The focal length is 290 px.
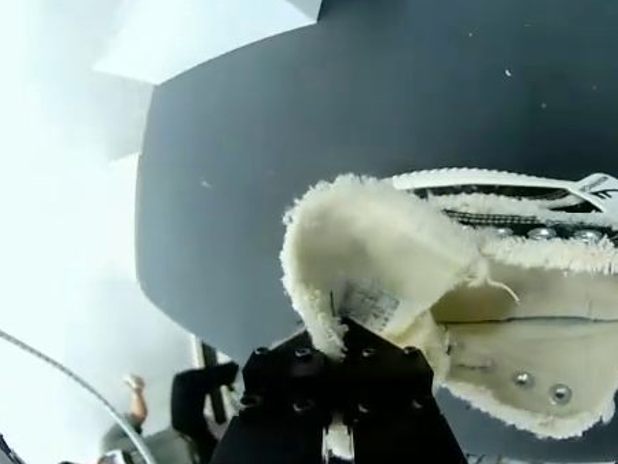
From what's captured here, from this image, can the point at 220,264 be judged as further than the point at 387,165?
Yes

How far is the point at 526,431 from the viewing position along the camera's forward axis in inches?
5.09

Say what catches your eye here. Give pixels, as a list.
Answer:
- cream fleecy tongue (361, 246)

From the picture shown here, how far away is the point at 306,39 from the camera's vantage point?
234 millimetres

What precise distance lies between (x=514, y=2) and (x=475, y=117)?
10.9cm

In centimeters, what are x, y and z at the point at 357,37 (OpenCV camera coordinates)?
(3.8, -16.4, 20.3)

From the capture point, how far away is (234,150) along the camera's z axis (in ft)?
0.972

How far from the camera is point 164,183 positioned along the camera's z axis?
405mm

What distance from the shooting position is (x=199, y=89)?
34.4cm

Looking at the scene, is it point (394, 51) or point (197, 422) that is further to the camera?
point (197, 422)

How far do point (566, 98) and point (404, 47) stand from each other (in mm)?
126

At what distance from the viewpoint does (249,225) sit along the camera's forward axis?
11.17 inches

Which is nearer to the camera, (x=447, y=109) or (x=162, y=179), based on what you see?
(x=447, y=109)

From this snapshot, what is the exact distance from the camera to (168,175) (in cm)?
39.6

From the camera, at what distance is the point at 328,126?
224 mm

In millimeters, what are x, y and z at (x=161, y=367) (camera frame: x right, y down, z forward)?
(-864, 778, 1391)

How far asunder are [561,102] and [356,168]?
0.517 ft

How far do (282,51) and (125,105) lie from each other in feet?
4.116
